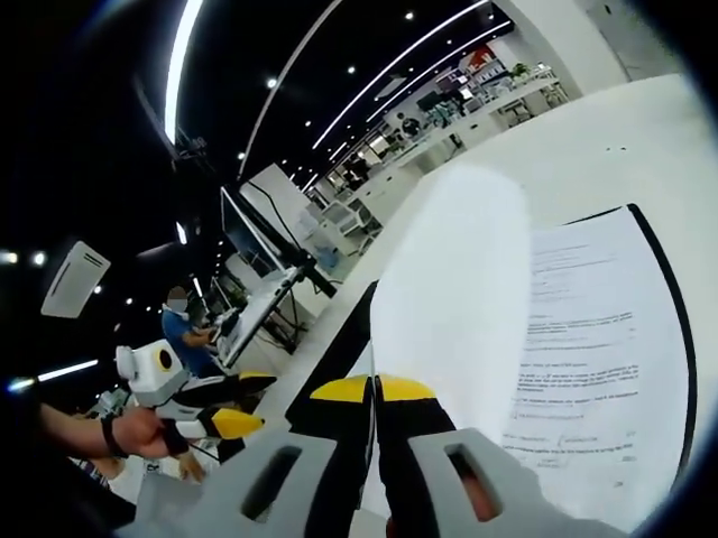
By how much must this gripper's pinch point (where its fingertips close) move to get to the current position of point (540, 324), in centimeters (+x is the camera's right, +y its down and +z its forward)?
(13.7, -2.1, 2.9)

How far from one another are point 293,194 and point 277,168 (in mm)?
802

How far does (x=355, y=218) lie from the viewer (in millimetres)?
3140

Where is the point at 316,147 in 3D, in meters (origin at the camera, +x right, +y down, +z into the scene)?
(-1.204, -2.987, 4.901)

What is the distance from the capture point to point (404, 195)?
8.091 feet

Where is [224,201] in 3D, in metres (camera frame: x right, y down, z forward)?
(-0.329, -0.169, 0.454)

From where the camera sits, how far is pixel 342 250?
364.7cm

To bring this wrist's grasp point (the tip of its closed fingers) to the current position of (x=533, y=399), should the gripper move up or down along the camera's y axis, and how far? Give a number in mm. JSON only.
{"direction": "down", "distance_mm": 24}

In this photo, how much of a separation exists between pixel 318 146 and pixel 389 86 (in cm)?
237.9

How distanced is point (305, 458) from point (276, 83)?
334.6 cm

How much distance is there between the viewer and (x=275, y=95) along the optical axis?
239.9cm

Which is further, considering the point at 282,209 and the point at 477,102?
the point at 282,209

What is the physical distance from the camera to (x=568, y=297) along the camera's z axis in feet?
0.483

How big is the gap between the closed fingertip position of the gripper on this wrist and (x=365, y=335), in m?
0.241

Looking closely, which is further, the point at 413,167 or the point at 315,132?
the point at 315,132

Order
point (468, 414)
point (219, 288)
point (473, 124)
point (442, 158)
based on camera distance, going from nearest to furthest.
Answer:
1. point (468, 414)
2. point (219, 288)
3. point (473, 124)
4. point (442, 158)

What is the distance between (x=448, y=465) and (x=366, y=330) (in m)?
0.332

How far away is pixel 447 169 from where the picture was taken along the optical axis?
81.2 centimetres

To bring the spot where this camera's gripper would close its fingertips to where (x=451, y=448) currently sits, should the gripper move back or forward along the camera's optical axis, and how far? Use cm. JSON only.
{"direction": "back", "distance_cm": 7.0}

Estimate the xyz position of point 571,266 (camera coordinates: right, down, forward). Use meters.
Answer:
(0.191, -0.008, 0.162)

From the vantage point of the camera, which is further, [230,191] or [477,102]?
[477,102]

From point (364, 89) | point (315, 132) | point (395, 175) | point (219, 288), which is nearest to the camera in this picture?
point (219, 288)

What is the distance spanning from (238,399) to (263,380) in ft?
0.146

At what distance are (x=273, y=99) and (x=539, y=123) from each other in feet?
10.635

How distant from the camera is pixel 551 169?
300 millimetres

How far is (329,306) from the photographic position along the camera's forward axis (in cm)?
58.6

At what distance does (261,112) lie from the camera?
2.525 metres
